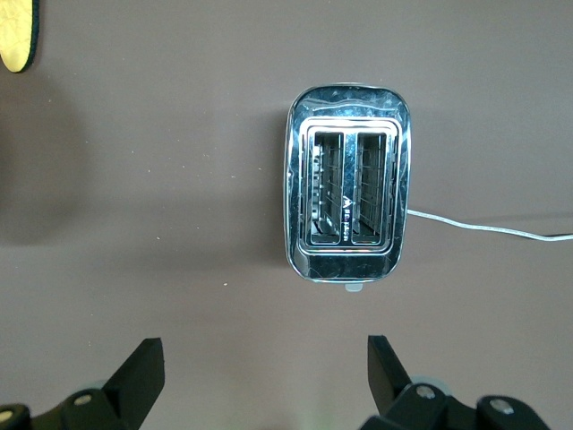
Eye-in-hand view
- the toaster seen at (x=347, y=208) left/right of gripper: Right
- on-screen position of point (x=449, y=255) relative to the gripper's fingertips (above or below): Above
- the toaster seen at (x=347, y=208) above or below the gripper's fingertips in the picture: Above
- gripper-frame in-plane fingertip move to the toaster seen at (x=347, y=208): 8.7 centimeters to the right, 3.9 centimeters up
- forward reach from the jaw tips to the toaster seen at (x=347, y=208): 27.2 centimeters
